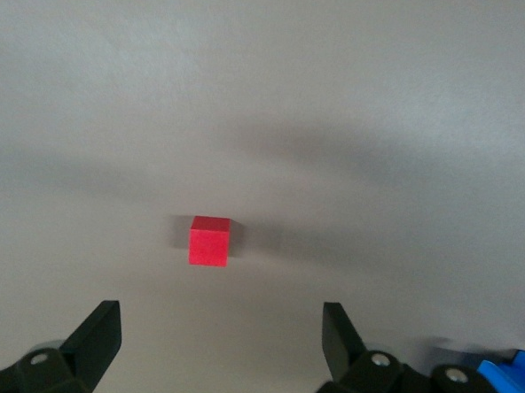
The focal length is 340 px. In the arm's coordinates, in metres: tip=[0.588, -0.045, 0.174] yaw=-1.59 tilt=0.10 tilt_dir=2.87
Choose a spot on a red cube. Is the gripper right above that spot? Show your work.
Red cube: pixel (209, 242)
Where the gripper would land: (236, 230)
Gap right in the image ≈ -0.022 m
Gap up in the image ≈ -0.002 m
Image right, in the arm's axes = (cos(yaw), sin(yaw)) = (cos(-1.59), sin(-1.59)) = (-0.019, -1.000)
Image up, in the arm's axes = (-sin(yaw), cos(yaw)) = (1.000, -0.019)
Move = gap right × image right + gap up × image up = -0.022 × (-0.019, -1.000) + (-0.002) × (1.000, -0.019) = (-0.002, 0.022) m
Target = tip + move = (0.588, -0.045) + (-0.002, 0.022) = (0.586, -0.023) m
Length of the move = √((-0.002)² + 0.022²) = 0.022 m
Lined up (within 0.02 m)? 0.022 ≥ 0.02, so no
